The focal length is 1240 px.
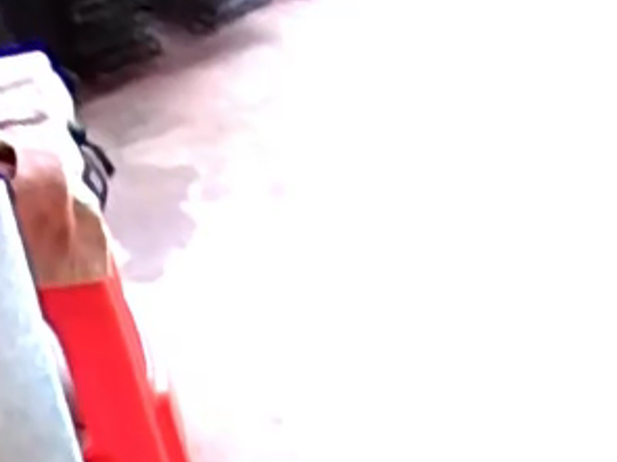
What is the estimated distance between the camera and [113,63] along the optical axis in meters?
1.892

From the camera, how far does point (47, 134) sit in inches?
43.63

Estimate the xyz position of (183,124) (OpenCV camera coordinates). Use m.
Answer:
(-0.193, -0.163, 1.917)

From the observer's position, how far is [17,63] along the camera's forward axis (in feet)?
3.793

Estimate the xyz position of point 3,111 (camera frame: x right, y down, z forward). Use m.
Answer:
(-0.278, -0.108, 1.137)

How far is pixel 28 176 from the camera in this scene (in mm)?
1072

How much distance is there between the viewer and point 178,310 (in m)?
1.528

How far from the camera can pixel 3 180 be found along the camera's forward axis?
34.45 inches

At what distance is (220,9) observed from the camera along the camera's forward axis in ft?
6.321

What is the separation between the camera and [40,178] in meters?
1.080

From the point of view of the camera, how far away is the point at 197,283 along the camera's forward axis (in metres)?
1.610

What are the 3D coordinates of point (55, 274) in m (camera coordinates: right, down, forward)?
(-0.232, 0.040, 1.138)
